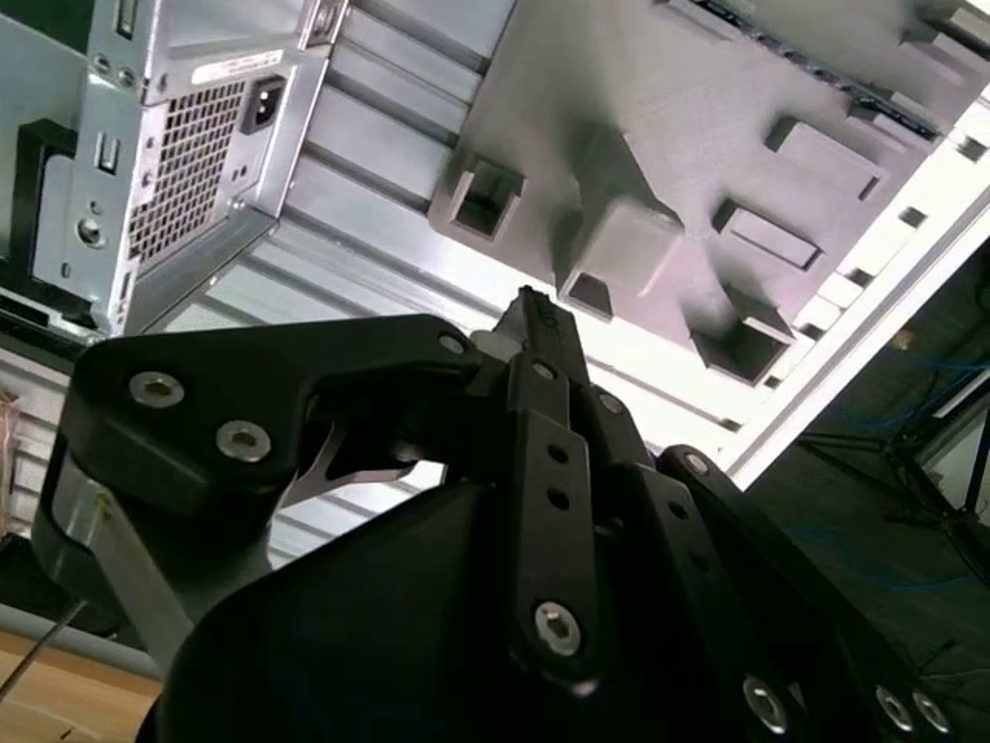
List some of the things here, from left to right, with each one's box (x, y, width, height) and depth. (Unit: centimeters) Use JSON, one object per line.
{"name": "silver metal computer case", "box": [0, 0, 346, 342], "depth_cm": 17.0}
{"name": "black metal stand", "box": [36, 289, 920, 454], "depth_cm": 7.2}
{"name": "gray metal plate", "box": [430, 0, 557, 347], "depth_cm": 30.4}
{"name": "black metal stand", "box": [798, 412, 192, 175], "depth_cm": 103.9}

